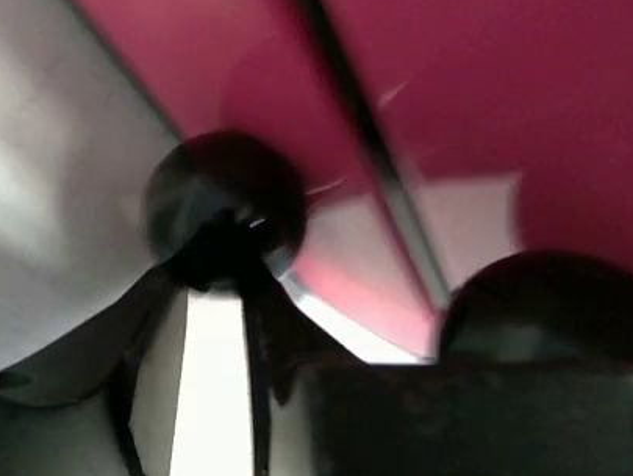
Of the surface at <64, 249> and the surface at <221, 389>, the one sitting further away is the surface at <221, 389>.
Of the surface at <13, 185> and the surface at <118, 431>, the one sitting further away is the surface at <13, 185>.
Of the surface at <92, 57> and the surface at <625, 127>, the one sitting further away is the surface at <92, 57>.
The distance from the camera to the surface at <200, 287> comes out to 11.9 centimetres.
